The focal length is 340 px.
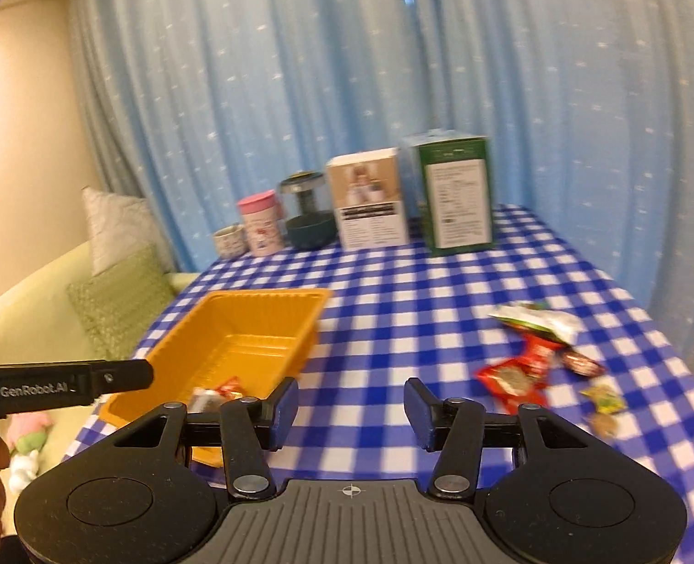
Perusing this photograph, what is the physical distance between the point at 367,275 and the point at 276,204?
33.3 centimetres

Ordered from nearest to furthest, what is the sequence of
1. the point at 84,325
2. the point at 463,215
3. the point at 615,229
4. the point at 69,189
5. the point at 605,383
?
the point at 605,383 < the point at 463,215 < the point at 615,229 < the point at 84,325 < the point at 69,189

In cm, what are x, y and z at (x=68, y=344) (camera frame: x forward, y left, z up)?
(102.9, 112.7, -23.1)

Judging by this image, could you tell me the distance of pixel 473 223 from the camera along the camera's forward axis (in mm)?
572

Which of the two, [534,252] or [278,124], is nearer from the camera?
[534,252]

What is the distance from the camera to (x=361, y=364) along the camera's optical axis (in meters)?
0.408

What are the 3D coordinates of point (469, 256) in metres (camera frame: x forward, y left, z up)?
(0.585, -0.218, 0.047)

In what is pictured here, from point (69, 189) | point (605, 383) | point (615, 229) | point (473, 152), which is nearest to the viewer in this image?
point (605, 383)

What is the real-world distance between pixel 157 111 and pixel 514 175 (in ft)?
4.322

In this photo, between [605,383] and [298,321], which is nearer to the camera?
[605,383]

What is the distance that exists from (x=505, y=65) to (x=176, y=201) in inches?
50.86

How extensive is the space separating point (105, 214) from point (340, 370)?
1338mm

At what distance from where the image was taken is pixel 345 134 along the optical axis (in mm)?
932

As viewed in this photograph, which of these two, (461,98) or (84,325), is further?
(84,325)

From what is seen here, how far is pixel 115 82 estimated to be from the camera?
1.060 meters

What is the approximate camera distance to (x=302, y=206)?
30.05 inches

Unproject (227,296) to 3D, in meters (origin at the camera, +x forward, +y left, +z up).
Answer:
(0.500, 0.181, -0.020)

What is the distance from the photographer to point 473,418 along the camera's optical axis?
0.261ft

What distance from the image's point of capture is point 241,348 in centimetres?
48.4

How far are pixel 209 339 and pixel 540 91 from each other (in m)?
0.902

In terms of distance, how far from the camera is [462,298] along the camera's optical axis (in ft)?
1.572

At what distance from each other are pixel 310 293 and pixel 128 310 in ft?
3.459

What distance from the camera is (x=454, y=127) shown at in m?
0.795
